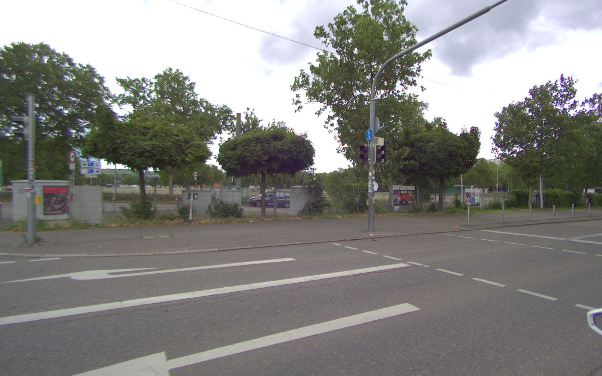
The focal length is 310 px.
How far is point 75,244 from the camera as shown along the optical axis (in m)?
7.15

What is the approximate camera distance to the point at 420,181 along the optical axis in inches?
1843

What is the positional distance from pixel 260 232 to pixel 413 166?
435 inches

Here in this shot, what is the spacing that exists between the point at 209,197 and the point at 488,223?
12479 mm

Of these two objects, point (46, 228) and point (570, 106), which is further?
point (570, 106)

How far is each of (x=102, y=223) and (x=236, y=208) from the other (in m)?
4.85

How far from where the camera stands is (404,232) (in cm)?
1103

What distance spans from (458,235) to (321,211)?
6.41 meters

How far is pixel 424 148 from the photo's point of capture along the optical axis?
1796cm

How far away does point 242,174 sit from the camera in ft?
47.5

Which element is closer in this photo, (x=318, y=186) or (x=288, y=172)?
(x=288, y=172)

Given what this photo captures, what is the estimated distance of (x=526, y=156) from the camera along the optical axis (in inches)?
918

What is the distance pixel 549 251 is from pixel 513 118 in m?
20.7

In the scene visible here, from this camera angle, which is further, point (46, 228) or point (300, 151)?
point (300, 151)

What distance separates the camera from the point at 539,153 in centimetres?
2562

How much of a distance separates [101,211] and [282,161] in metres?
6.85

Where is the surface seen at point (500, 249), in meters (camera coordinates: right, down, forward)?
(5.01, 1.46, 7.85)

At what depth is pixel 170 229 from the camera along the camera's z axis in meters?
9.37

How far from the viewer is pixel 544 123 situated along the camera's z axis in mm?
23559

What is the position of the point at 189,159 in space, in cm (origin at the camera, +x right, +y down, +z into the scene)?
(-412, -105, 1115)

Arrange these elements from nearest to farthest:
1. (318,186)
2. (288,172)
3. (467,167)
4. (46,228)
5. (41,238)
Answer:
(41,238), (46,228), (288,172), (318,186), (467,167)

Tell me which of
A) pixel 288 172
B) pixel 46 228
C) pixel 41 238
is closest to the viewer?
pixel 41 238

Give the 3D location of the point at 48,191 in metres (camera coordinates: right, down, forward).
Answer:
(-8.18, 0.03, 9.92)
